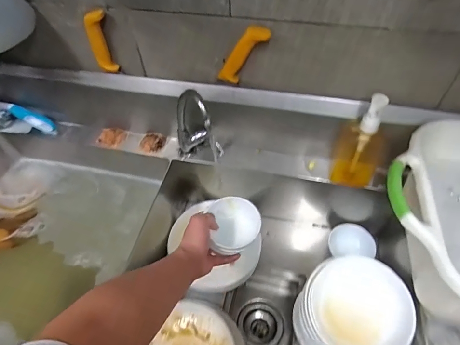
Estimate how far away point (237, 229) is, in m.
0.592
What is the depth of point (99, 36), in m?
0.645
